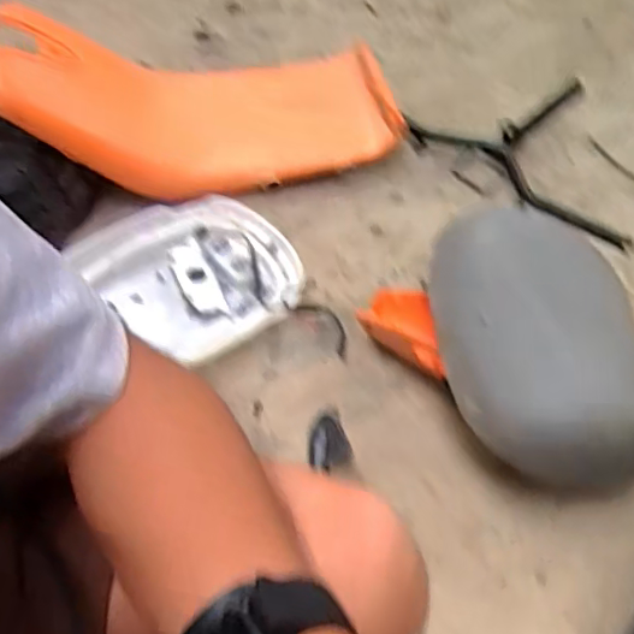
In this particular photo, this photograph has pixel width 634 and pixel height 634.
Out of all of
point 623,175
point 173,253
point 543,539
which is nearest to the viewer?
point 543,539

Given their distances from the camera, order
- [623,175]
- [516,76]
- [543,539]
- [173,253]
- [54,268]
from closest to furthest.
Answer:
1. [54,268]
2. [543,539]
3. [173,253]
4. [623,175]
5. [516,76]

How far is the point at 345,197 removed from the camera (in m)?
1.139

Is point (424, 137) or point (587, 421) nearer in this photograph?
point (587, 421)

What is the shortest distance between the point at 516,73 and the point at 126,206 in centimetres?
78.7

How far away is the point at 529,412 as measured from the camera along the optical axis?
2.549ft

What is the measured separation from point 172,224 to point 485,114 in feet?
2.053

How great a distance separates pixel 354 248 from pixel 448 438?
0.323m

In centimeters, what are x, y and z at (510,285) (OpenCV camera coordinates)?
(22.4, -3.6, 82.9)

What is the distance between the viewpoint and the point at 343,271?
1.041 metres

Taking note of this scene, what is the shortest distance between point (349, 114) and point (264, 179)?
0.548ft

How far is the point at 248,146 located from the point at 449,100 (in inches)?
16.65

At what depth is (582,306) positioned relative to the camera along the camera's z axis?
81.2cm

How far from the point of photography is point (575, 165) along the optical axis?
1.208 meters

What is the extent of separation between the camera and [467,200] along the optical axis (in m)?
1.126

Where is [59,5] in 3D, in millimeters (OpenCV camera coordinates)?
(-503, -609, 1356)

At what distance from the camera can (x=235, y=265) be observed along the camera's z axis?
1.002 m

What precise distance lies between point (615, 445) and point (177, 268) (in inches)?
23.16

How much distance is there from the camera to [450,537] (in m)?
0.838

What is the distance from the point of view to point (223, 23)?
54.46 inches

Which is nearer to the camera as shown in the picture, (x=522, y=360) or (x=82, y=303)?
(x=82, y=303)

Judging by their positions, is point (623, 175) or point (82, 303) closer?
point (82, 303)

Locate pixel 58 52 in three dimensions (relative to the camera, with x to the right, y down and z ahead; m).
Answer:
(-0.382, -0.391, 1.027)
